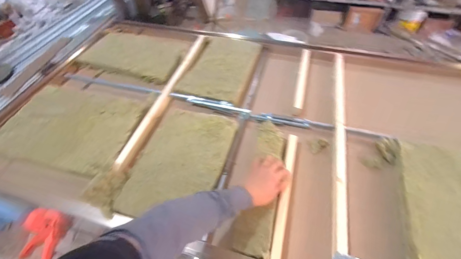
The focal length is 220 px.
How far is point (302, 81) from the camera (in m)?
0.928
